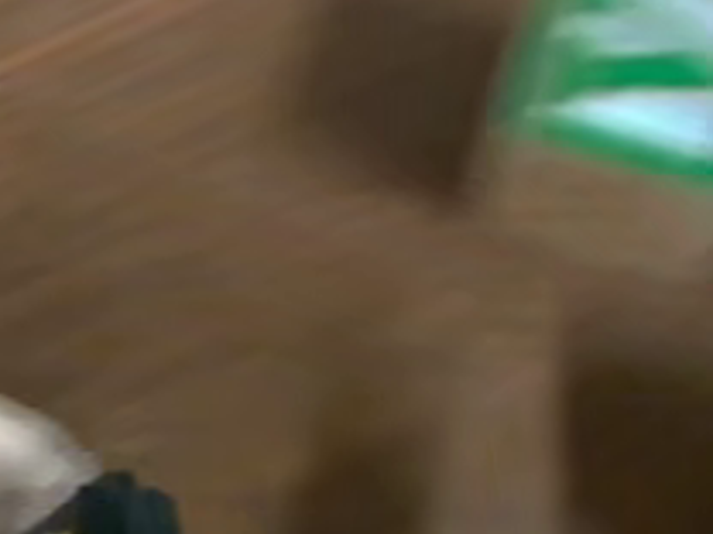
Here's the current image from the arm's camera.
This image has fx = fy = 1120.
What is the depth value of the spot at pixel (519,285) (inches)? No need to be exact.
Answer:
6 inches
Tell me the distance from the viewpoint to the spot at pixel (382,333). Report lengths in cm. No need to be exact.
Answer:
14 centimetres
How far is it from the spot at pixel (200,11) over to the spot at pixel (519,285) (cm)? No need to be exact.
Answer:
6 centimetres
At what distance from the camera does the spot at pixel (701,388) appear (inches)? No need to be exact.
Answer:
6 inches
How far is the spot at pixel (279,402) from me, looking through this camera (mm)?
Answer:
140 millimetres
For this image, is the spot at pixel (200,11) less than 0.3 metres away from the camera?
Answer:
yep
